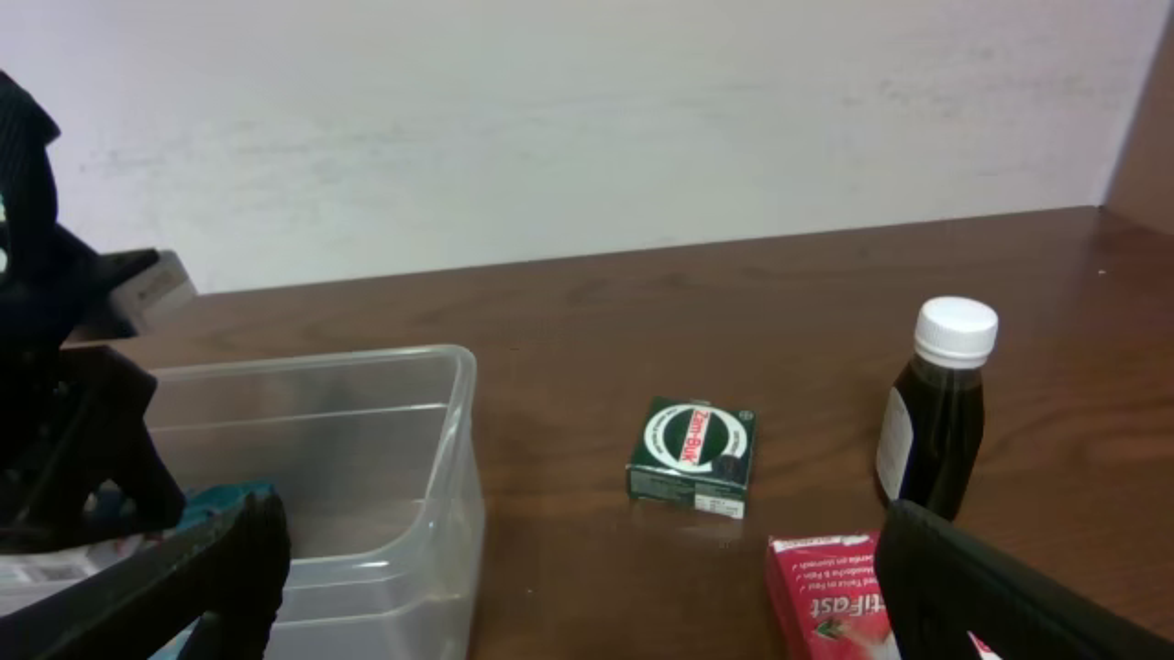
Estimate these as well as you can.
Q: Which sits further from the lens, the white cap or the small green box?
A: The small green box
Q: Wider than 3 cm? I mean the small green box. Write 1 for yes and 0 for no.
A: 1
